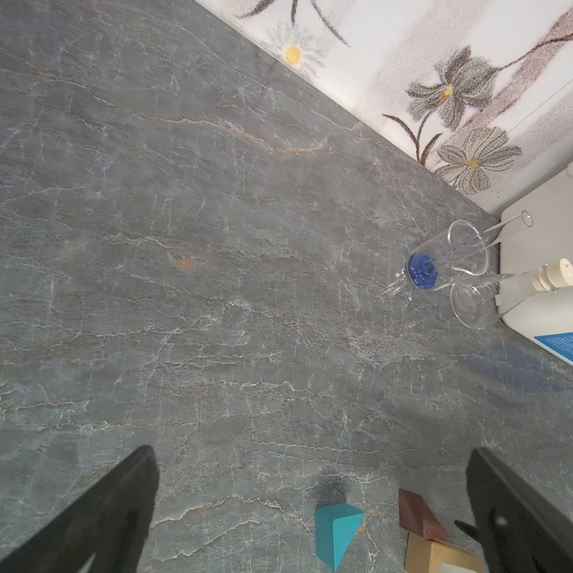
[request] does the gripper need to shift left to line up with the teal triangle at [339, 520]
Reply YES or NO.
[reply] NO
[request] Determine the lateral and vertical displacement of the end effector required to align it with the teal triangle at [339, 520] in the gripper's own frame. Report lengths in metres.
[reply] right by 0.023 m, down by 0.164 m
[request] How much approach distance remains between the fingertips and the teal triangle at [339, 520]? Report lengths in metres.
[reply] 0.075 m
